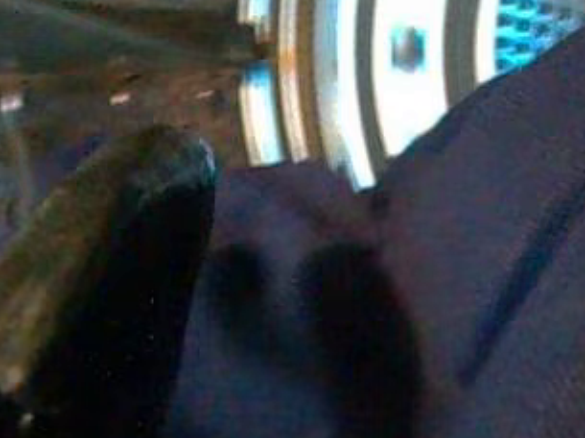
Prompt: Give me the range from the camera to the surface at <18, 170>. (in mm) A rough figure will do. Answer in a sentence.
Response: From the lens, the surface at <18, 170> is about 388 millimeters away.

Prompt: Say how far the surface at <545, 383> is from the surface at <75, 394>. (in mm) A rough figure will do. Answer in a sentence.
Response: The distance of the surface at <545, 383> from the surface at <75, 394> is about 42 millimeters.

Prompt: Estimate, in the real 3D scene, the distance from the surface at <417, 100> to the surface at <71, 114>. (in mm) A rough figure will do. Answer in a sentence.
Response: Measured point to point, the surface at <417, 100> and the surface at <71, 114> are 213 millimeters apart.

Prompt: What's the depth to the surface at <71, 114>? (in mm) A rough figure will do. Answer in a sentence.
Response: The surface at <71, 114> lies at roughly 411 millimeters from the camera.

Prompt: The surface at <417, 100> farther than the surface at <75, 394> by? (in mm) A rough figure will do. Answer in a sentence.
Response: Taking the surface at <75, 394> as the reference, the surface at <417, 100> is farther away by 427 millimeters.

